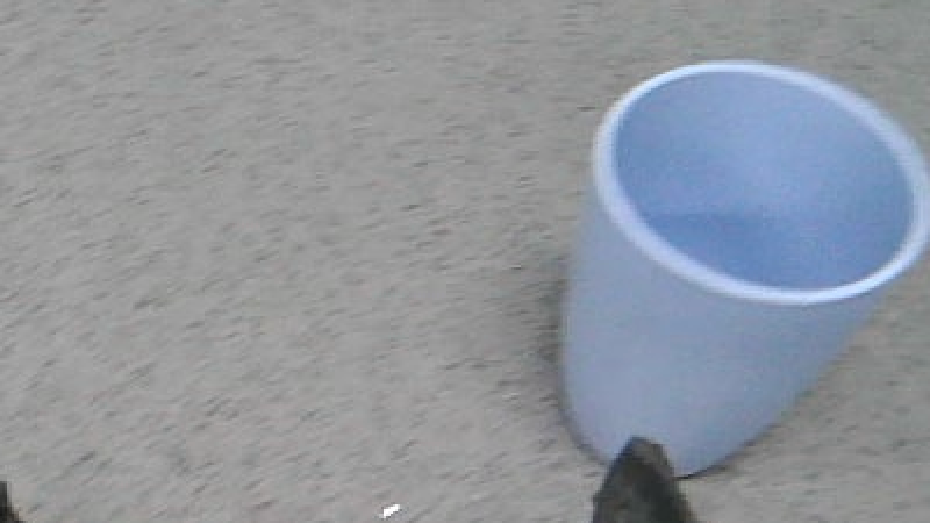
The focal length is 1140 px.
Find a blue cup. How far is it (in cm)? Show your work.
Location: (761, 203)
Edge pixels: (710, 465), (787, 68)
Span in the image = √((787 - 710)² + (465 - 68)²) = 404 px
Physical span ≈ 11.1 cm
Depth = focal length × physical span / span in the image = 1140 × 11.1 / 404 = 31.3 cm
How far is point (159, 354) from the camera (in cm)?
36.5
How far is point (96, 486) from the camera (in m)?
0.335
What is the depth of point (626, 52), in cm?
46.0
